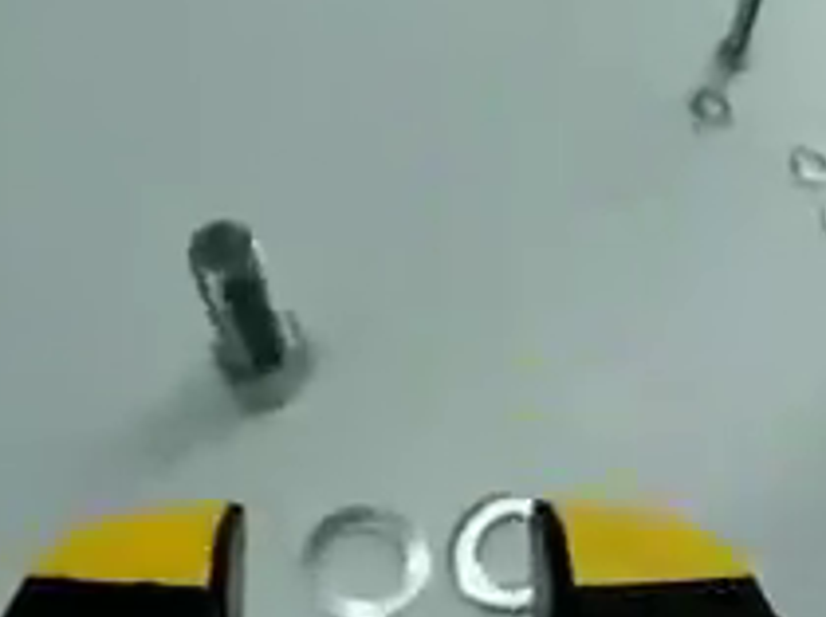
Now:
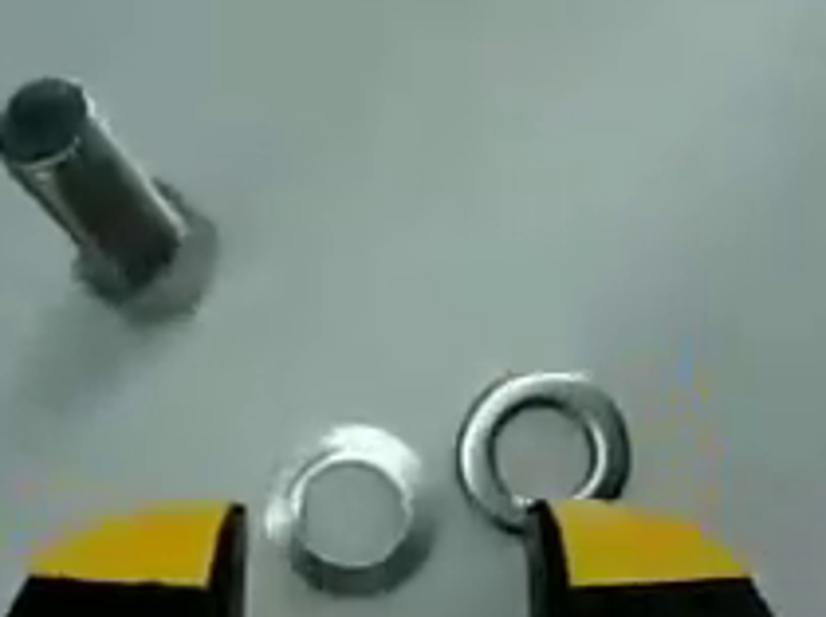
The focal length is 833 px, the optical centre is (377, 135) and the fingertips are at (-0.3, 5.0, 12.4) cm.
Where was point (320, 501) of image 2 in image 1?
[348, 558]
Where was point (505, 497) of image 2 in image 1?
[484, 582]
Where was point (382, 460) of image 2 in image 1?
[401, 538]
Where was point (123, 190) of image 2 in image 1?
[261, 307]
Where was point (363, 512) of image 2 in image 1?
[377, 573]
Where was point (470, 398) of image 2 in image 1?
[470, 505]
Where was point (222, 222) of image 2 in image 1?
[320, 345]
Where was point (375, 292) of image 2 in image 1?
[424, 419]
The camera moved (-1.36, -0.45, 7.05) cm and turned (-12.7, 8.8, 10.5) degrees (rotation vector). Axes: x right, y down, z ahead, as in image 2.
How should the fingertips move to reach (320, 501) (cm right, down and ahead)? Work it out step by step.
In image 1: (348, 558)
Lens distortion: too large to triangulate
Depth by eye ≈ 16.2 cm
Right of the camera ≈ -1.2 cm
Down from the camera ≈ 7.6 cm
Offset = (right, down, depth) − fingertips = (-1.2, 7.6, 16.2) − (-0.3, 5.0, 12.4) = (-0.9, 2.6, 3.8) cm
Between the fingers? no
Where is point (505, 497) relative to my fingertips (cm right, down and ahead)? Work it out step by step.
In image 1: (484, 582)
Lens distortion: too large to triangulate
Depth by eye ≈ 16.0 cm
Right of the camera ≈ 2.6 cm
Down from the camera ≈ 7.5 cm
Offset = (right, down, depth) − fingertips = (2.6, 7.5, 16.0) − (-0.3, 5.0, 12.4) = (2.9, 2.5, 3.6) cm
Between the fingers? no
